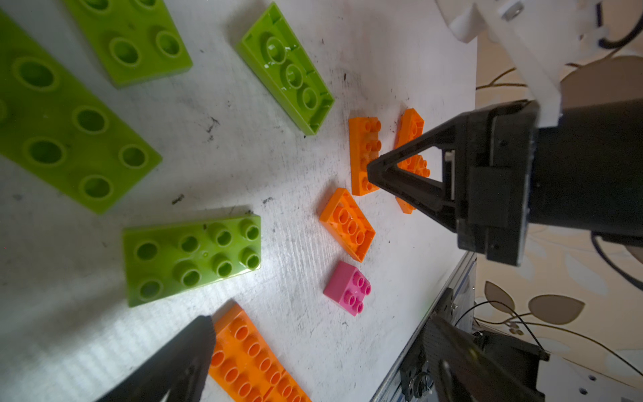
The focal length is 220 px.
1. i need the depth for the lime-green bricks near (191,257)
11 cm
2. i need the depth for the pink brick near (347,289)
19 cm
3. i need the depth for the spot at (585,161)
11 cm
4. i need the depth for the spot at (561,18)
11 cm
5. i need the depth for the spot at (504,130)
10 cm
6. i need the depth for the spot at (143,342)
11 cm
